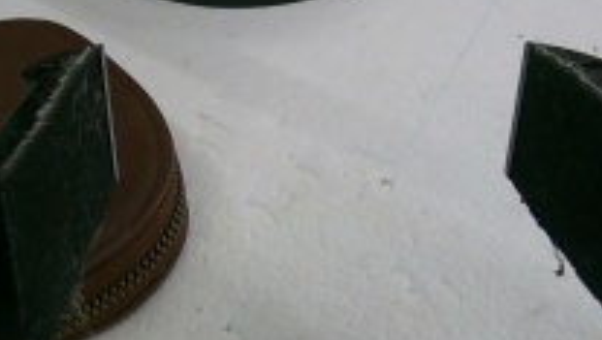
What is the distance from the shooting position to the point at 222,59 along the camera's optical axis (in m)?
0.223

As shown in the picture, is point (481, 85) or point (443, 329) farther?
point (481, 85)

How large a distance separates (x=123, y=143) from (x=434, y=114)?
0.327 feet

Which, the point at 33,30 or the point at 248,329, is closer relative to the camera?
the point at 248,329

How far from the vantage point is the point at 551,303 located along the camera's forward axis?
0.540 ft

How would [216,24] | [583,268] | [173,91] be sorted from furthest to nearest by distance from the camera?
1. [216,24]
2. [173,91]
3. [583,268]

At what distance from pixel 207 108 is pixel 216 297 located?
0.225 ft

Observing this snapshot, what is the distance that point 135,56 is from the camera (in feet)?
0.735

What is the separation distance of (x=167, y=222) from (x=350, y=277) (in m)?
0.050

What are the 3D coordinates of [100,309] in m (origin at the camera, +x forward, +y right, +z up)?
(0.150, -0.048, -0.033)

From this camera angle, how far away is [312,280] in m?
0.168

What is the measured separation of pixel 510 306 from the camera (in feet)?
0.538

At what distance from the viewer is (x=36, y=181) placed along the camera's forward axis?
0.080 m

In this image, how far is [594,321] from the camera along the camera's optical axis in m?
0.162

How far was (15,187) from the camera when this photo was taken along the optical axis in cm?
7.5

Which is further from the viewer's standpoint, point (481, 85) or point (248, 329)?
point (481, 85)

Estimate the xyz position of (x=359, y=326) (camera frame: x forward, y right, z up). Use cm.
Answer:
(16.0, 1.4, -3.8)

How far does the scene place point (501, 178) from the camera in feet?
0.622

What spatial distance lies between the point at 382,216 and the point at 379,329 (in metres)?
0.034

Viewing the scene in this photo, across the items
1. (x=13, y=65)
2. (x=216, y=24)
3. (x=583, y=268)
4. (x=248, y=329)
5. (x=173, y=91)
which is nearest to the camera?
(x=583, y=268)

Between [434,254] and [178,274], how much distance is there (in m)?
0.068

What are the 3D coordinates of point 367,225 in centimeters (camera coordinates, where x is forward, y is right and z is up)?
(17.9, 1.8, -1.5)

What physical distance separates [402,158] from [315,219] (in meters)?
0.035
